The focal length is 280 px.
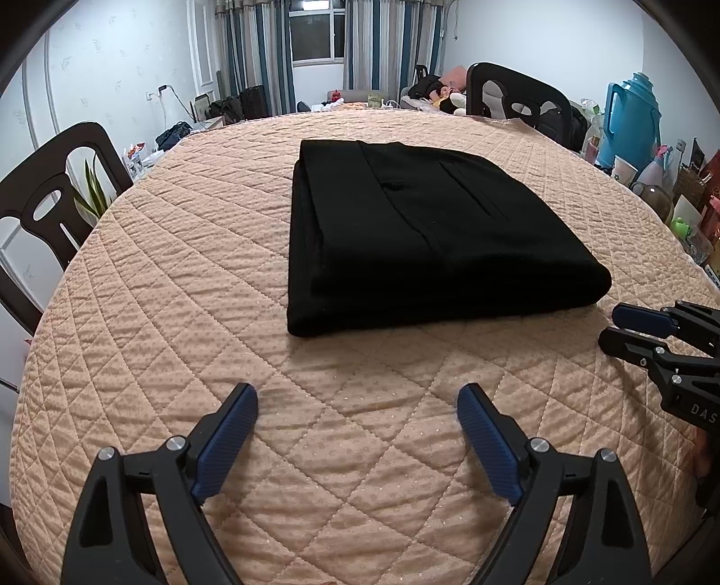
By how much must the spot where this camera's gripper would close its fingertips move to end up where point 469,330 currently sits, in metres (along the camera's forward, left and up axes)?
(0.007, -0.060, 0.024)

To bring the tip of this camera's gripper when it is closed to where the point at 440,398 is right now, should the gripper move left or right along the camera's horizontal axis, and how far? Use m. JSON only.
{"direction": "right", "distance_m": 0.038}

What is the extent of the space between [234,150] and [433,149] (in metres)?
0.289

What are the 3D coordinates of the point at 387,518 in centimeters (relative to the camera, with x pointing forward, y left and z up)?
(8.3, -1.2, -7.9)

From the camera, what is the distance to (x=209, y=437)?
74 millimetres

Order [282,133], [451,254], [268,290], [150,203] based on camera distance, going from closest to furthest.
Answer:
[451,254] < [268,290] < [150,203] < [282,133]

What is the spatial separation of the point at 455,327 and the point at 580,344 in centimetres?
8.8

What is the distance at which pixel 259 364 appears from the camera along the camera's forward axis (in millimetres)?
125

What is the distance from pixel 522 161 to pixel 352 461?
0.458m

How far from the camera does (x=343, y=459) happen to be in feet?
0.325

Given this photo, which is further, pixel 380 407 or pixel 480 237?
pixel 480 237

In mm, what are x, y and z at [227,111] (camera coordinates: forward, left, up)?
(2457, 1553, 2413)

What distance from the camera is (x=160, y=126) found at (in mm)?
1474

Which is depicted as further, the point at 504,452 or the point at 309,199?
the point at 309,199

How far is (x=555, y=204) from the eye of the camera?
9.63 inches

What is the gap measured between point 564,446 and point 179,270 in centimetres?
25.8

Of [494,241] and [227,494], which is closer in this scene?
[227,494]

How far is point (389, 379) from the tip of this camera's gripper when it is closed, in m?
0.018

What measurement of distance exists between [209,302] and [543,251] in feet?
0.659

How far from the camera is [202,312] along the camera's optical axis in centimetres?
14.5

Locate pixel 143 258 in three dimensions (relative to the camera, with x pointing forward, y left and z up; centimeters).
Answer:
(18.0, 17.8, 4.3)

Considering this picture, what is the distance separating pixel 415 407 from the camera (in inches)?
4.44

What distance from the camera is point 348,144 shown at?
0.210 m

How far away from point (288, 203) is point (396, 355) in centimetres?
16.2

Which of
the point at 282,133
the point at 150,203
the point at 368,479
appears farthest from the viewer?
the point at 282,133

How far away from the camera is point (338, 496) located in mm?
89

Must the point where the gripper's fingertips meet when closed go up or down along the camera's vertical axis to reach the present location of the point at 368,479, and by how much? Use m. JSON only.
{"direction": "down", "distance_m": 0.031}
